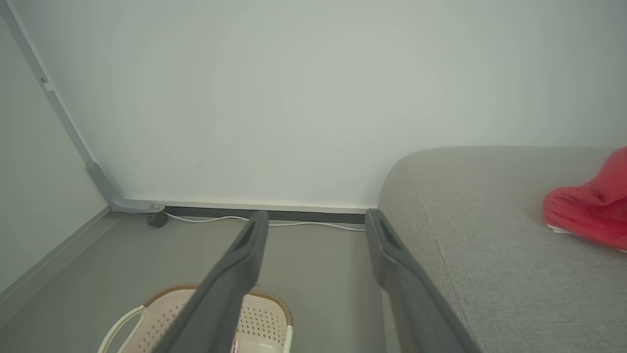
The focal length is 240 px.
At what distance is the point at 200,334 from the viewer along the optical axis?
5.8 cm

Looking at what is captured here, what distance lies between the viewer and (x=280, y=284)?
2.135 feet

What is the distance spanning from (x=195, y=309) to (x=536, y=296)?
28.1 cm

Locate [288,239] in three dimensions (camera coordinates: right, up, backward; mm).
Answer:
(-75, -151, -795)

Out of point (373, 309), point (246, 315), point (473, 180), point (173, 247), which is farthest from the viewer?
point (173, 247)

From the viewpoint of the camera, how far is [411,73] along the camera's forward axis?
0.563 m

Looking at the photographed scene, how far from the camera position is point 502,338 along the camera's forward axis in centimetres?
19.5

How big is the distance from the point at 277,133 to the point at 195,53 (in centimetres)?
27.7

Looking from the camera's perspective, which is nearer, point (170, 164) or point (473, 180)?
point (473, 180)

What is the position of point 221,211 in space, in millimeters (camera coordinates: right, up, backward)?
(-335, -64, -896)

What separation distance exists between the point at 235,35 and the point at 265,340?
0.692 metres

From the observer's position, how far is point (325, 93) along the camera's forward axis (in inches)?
24.22

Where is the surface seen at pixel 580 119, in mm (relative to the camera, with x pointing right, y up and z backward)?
(669, 183, -562)

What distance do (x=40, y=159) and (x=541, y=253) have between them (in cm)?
110.9

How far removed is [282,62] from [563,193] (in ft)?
1.890

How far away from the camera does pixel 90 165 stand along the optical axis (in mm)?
799

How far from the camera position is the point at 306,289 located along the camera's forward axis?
636 mm

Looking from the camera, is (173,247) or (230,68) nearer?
(230,68)

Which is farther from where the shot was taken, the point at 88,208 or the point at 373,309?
the point at 88,208

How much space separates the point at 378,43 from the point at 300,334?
675 mm

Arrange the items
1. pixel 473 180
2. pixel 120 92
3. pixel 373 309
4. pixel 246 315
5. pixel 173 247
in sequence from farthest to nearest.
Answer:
1. pixel 173 247
2. pixel 120 92
3. pixel 373 309
4. pixel 246 315
5. pixel 473 180

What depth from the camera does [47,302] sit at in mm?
635

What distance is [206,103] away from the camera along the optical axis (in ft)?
2.201
